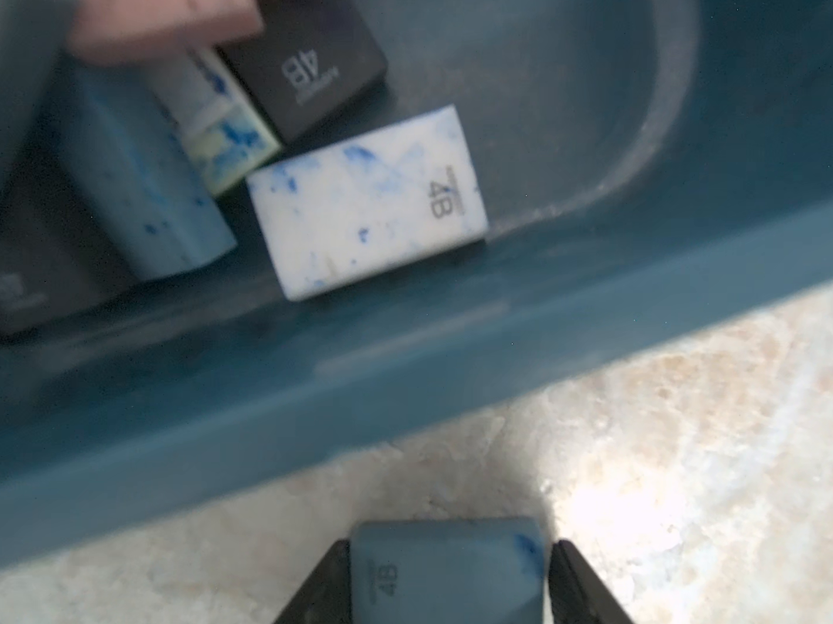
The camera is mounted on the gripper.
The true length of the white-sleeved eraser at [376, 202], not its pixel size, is 4.3 centimetres.
